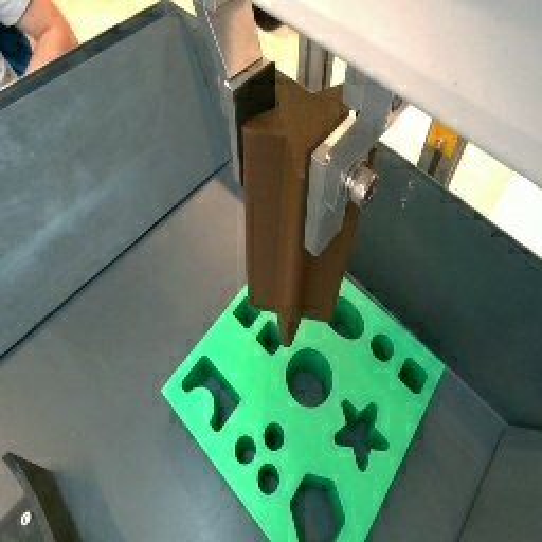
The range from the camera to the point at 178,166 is 0.550 m.
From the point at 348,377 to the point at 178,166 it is 0.370 m.
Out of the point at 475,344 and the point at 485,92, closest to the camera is the point at 485,92.
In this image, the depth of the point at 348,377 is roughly 0.373 m.
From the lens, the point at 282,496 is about 0.321 m away.
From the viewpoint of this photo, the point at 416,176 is 0.359 m away.
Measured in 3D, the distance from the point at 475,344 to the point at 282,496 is 0.260 m.
